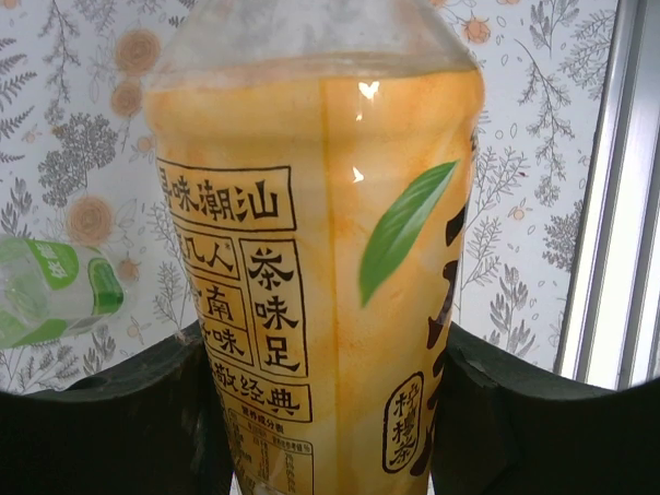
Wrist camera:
How far is the white-green label at (40, 293) to the aluminium rail at (625, 205)? Use cm. Leave out the unit. 39.6
What is the depth value of the yellow bottle at (319, 205)? Use cm. Leave out the unit. 6.8
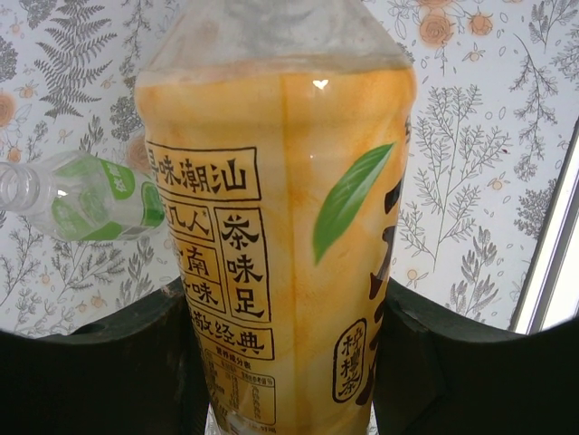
How far is the yellow bottle at (280, 208) to the floral tablecloth at (470, 163)? Use cm. Leave out the unit. 29.8
What is the depth value of the point at (200, 139)? Use cm. Leave out the unit. 6.5
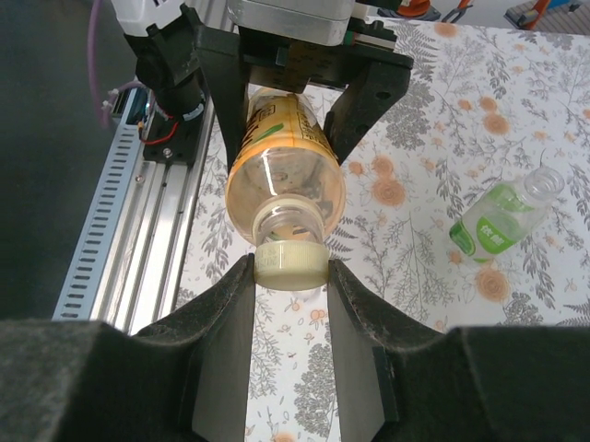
How far is the cap at (290, 262) to the point at (440, 37)? Use cm. Leave out the unit. 66.0
What is the depth value of the point at (254, 367)? Use cm. Leave out the unit. 39.2
